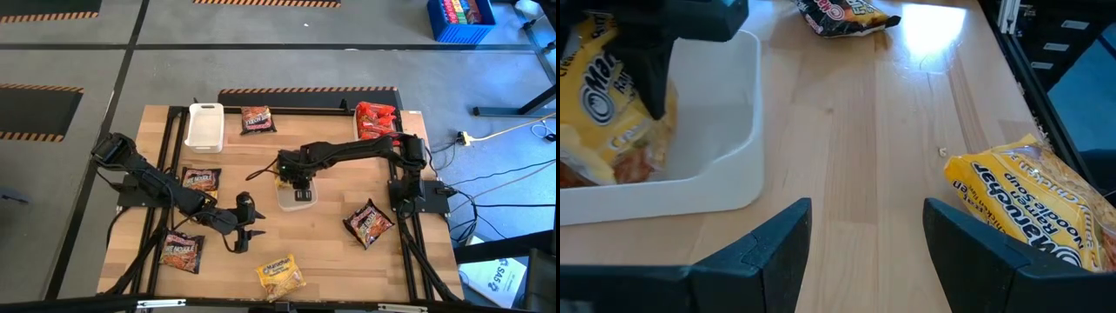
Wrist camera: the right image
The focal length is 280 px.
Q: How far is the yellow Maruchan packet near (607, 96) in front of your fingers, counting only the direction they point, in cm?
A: Estimated 8.7cm.
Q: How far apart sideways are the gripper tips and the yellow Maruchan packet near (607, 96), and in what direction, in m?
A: For the yellow Maruchan packet near (607, 96): 0.162m to the left.
